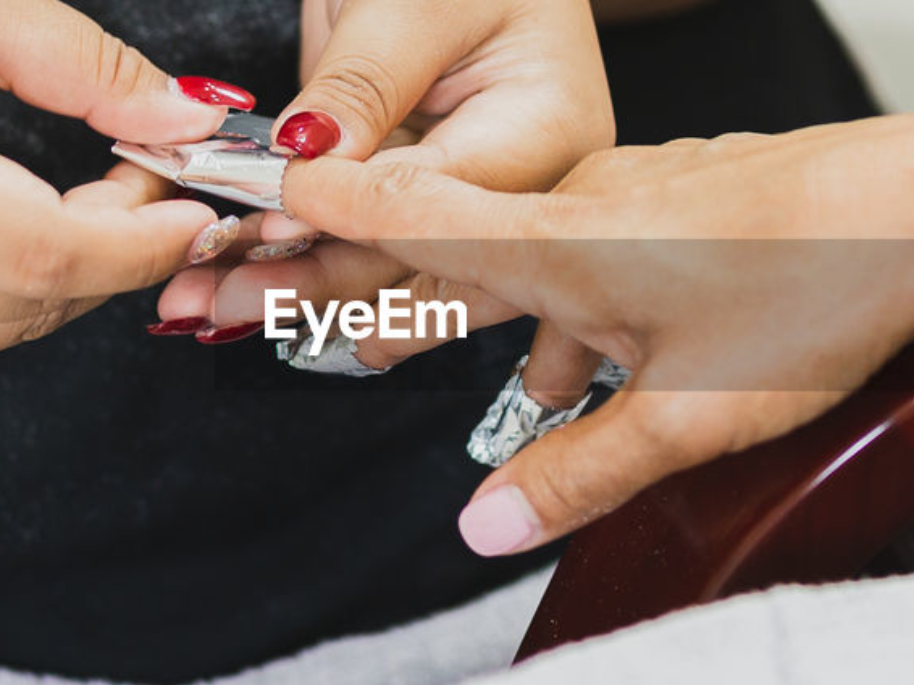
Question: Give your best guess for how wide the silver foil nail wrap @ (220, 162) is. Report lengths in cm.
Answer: 1.9 centimeters

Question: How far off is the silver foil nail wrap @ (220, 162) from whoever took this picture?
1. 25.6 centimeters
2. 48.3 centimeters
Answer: 2. 48.3 centimeters

